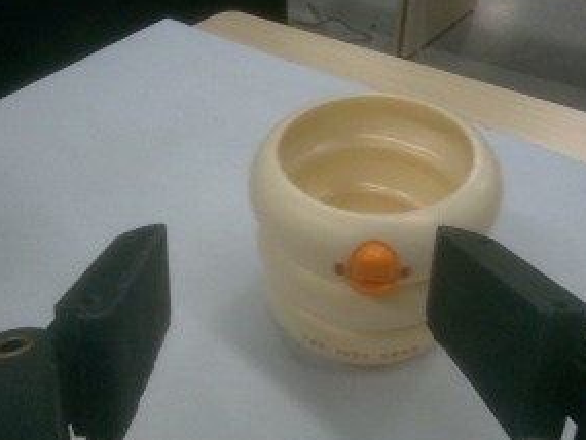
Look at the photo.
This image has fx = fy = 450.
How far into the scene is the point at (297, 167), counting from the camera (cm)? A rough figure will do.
Roughly 22 centimeters.
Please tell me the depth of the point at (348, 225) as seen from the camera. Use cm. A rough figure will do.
Roughly 16 centimeters.
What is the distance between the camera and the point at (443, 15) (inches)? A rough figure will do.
Roughly 71 inches.
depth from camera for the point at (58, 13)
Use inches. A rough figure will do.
Roughly 30 inches.
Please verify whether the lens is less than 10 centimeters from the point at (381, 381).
No.
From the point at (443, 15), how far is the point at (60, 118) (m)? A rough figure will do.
Roughly 1.76 meters.
